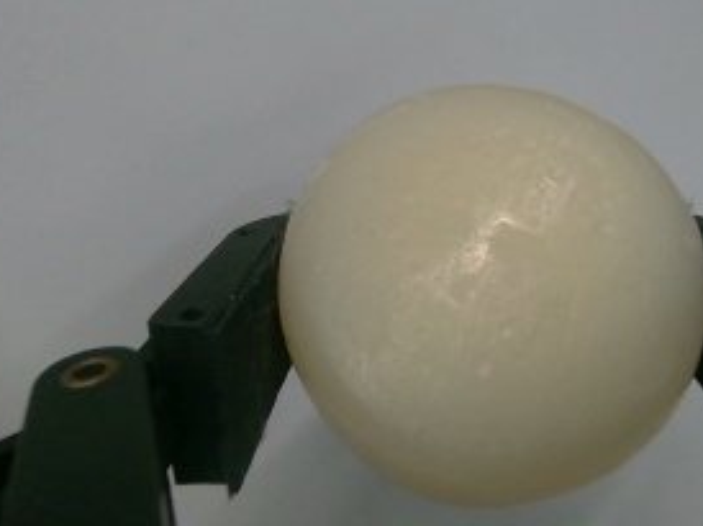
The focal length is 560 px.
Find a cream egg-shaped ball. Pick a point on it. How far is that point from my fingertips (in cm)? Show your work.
Where the fingertips would meet: pixel (471, 255), depth ≈ 11.4 cm
Cream egg-shaped ball: pixel (493, 263), depth ≈ 7.1 cm
Forward = object depth − fingertip depth = 7.1 − 11.4 = -4.3 cm
Right of the fingertips ≈ -0.1 cm
Down from the fingertips ≈ -0.2 cm
Straight-line distance = √(forward² + right² + down²) = √((-4.3)² + (-0.1)² + (-0.2)²) = 4.3 cm
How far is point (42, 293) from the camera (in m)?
0.166
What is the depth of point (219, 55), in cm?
21.3
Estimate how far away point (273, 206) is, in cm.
18.2
